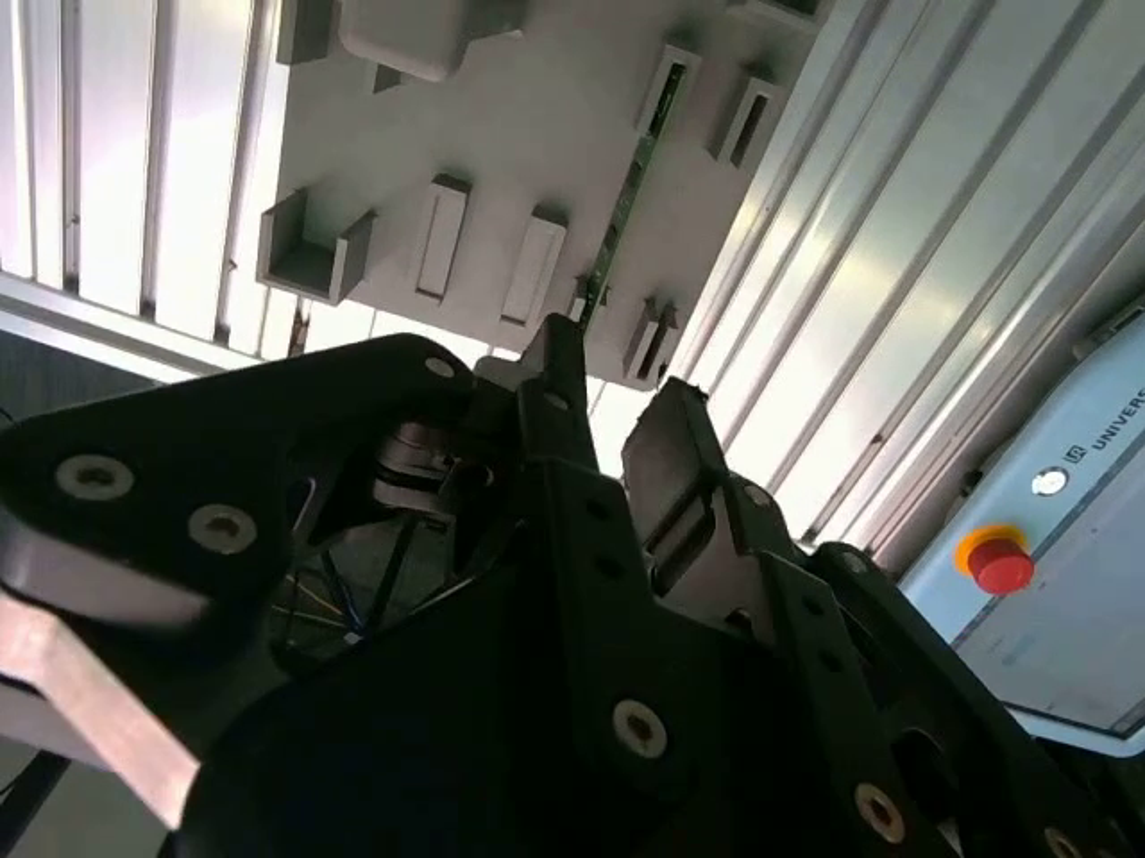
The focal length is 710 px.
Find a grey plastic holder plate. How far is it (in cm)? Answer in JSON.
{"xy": [530, 126], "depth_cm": 31.0}
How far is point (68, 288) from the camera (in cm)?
37.3
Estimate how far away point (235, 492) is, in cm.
7.3
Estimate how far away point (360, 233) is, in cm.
31.9
